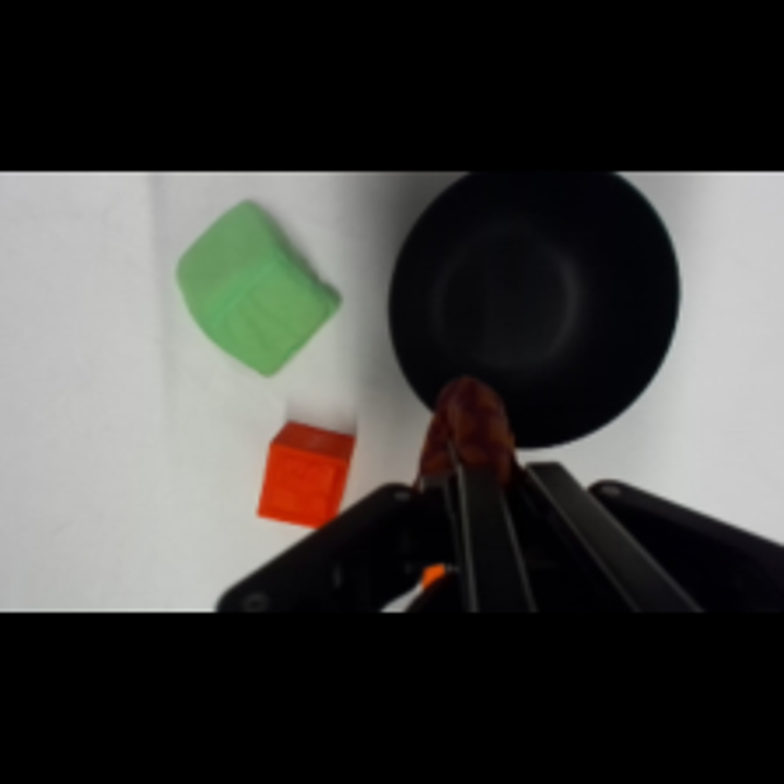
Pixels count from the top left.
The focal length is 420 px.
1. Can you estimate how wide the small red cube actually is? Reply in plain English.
roughly 5.3 centimetres
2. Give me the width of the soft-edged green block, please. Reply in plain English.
Just about 10.5 centimetres.
